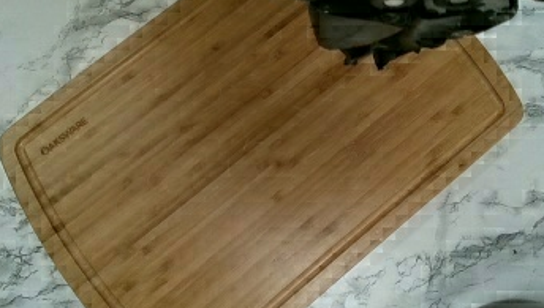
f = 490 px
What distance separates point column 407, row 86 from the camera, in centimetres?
44.6 centimetres or so.

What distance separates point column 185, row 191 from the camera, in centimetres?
Around 43.7 centimetres.

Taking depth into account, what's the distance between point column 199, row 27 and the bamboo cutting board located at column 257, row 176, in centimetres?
Approximately 15.4 centimetres.

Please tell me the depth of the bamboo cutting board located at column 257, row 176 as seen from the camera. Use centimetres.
The bamboo cutting board located at column 257, row 176 sits about 43.6 centimetres away.

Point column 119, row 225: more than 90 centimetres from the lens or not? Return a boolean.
false

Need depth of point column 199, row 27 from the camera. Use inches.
Roughly 18.4 inches from the viewpoint.

